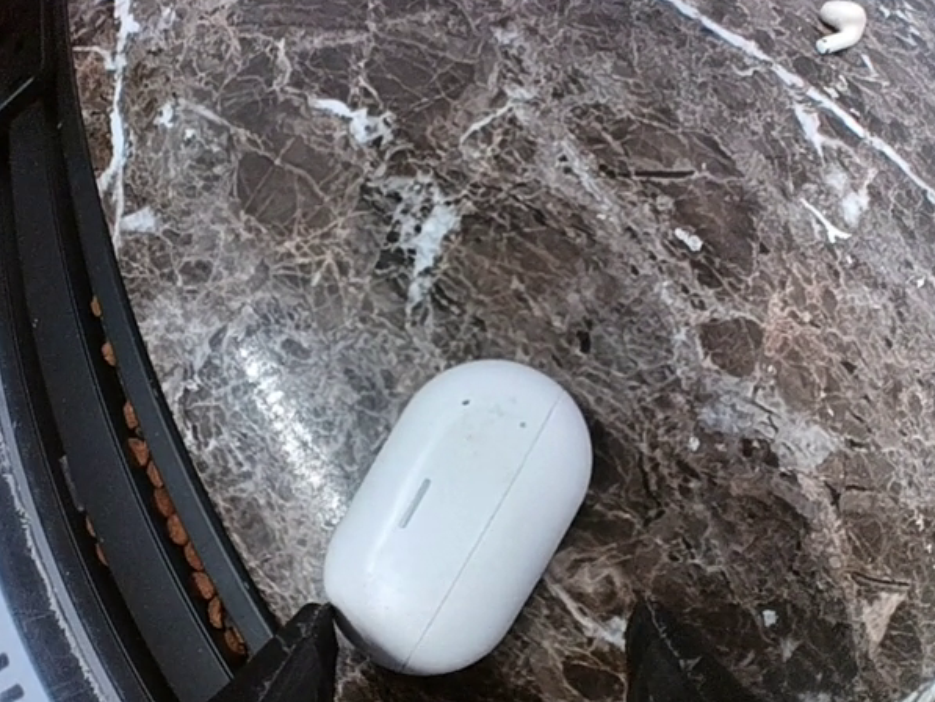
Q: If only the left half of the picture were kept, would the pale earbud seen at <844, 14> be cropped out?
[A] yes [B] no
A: A
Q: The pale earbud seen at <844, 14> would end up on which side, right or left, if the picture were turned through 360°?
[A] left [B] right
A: B
